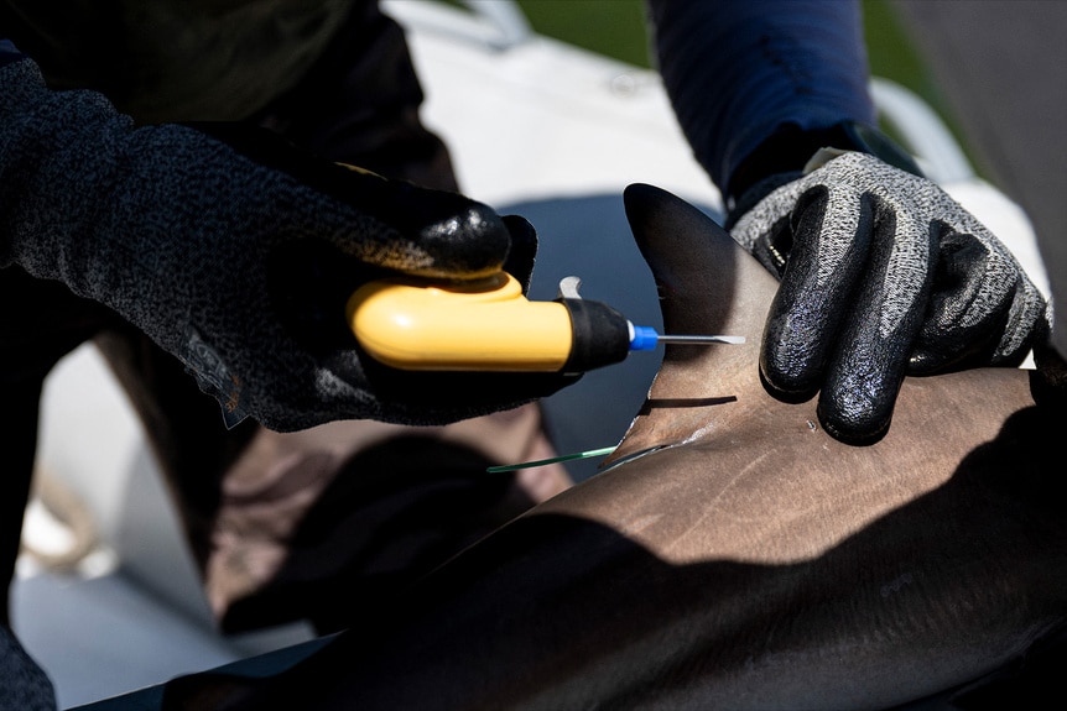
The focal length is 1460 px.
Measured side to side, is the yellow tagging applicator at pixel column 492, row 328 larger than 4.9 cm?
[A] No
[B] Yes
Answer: [A]
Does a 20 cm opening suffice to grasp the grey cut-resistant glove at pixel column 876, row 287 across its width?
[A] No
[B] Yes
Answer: [B]
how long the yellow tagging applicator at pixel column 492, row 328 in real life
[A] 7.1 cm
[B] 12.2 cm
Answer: [B]
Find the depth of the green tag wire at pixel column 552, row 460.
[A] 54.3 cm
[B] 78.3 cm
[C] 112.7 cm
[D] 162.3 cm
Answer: [A]
